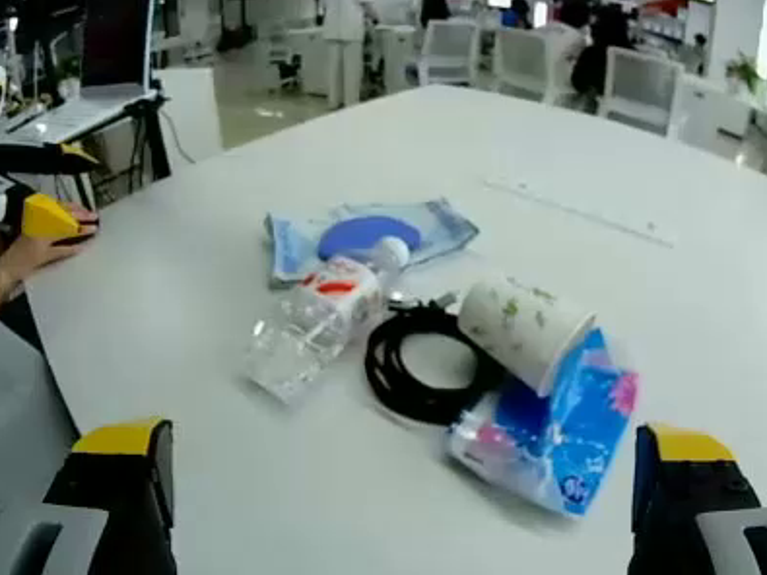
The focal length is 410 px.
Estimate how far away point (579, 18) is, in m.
2.42
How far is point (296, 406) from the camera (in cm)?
27.6
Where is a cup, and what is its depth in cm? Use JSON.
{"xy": [525, 327], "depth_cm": 25.0}
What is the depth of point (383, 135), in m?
0.77
